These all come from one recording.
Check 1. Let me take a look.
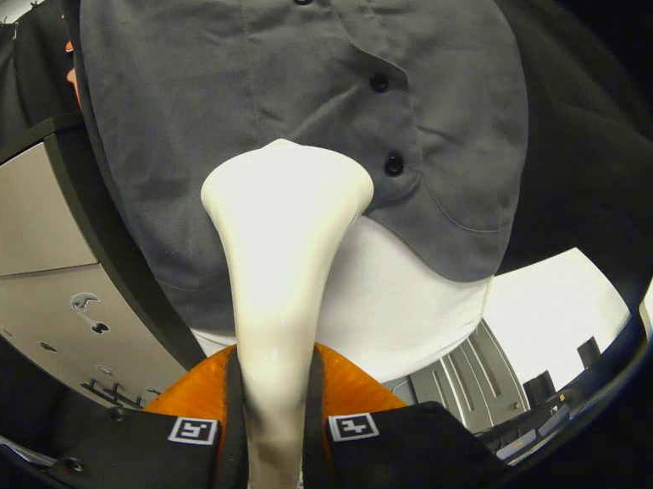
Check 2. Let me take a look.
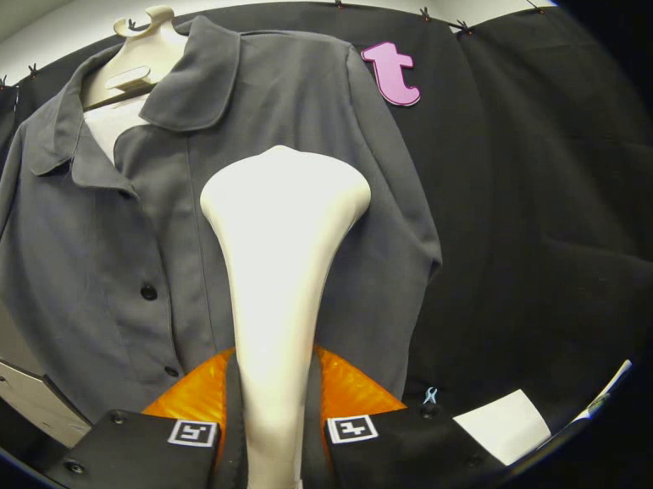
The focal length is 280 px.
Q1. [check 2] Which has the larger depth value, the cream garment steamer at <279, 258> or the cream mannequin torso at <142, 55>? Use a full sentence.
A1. For the cream garment steamer at <279, 258> versus the cream mannequin torso at <142, 55>, the deeper object is the cream mannequin torso.

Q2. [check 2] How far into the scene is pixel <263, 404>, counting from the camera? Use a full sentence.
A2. The picture puts pixel <263, 404> at a depth of 10.0 centimetres.

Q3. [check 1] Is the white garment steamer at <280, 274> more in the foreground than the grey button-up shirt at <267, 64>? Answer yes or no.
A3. Yes

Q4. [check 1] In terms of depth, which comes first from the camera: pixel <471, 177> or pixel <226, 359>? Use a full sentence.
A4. Depth-wise, of pixel <471, 177> and pixel <226, 359>, the nearer is pixel <226, 359>.

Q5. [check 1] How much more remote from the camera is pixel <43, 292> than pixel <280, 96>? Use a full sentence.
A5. The depth gap between pixel <280, 96> and the farther pixel <43, 292> is 4.6 centimetres.

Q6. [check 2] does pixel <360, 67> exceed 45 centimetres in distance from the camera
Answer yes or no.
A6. No

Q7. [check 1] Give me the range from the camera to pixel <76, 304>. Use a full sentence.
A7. The camera sees pixel <76, 304> at a depth of 23.6 centimetres.

